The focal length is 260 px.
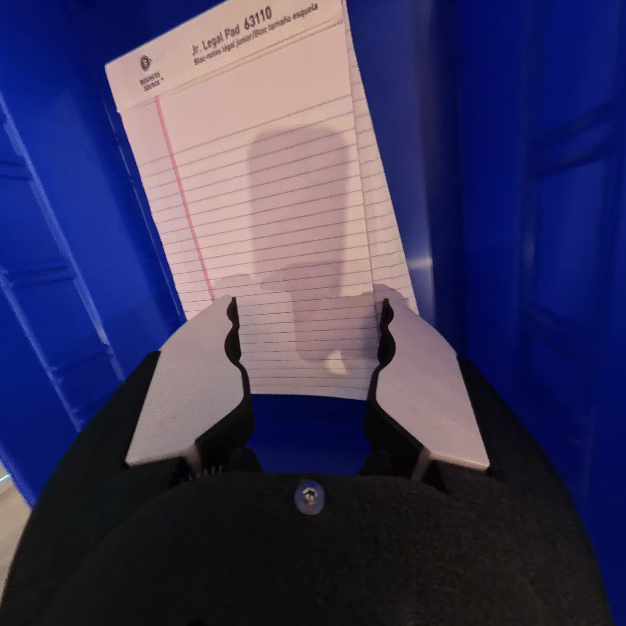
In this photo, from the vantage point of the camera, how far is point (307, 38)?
0.117 meters

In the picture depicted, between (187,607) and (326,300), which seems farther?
(326,300)

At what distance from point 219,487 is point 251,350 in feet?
0.435

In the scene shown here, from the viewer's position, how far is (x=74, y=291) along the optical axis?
0.441 ft

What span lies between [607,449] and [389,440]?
0.162 feet

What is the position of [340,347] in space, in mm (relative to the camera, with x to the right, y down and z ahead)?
(17, 21, 162)

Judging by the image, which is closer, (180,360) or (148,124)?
(180,360)

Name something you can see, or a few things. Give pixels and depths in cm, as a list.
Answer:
- blue plastic bin (542, 237): 7.2 cm
- white lined notepad (257, 203): 14.7 cm

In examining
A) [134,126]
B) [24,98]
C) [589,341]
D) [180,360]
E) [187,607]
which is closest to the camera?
[187,607]

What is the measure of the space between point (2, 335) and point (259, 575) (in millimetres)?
144

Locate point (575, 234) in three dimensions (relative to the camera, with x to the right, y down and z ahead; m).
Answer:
(0.060, -0.018, 0.060)

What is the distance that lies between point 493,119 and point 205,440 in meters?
0.127

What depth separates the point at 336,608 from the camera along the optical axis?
3.8 centimetres

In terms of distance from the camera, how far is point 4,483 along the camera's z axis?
143.4 cm

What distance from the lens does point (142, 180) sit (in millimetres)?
159

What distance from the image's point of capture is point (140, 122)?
14.8 centimetres

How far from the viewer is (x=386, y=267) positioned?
0.140 metres

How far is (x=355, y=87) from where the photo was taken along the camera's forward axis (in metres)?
0.119
